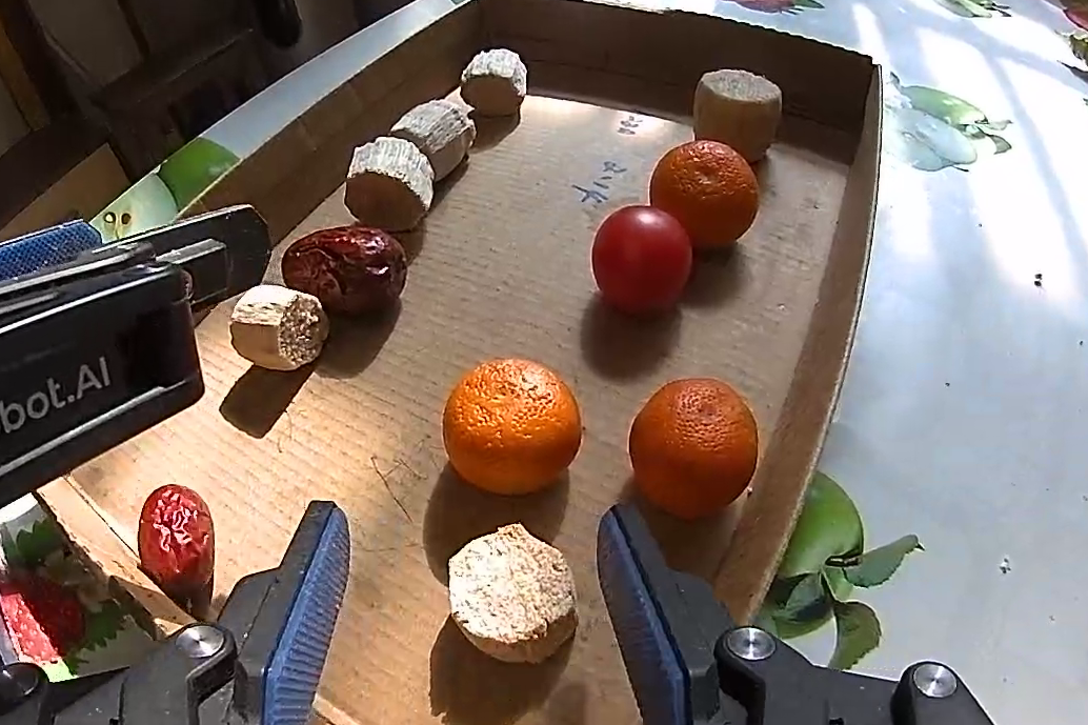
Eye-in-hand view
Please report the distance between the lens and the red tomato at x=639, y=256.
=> About 17.4 centimetres.
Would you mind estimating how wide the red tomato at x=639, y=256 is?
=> About 2.9 centimetres.
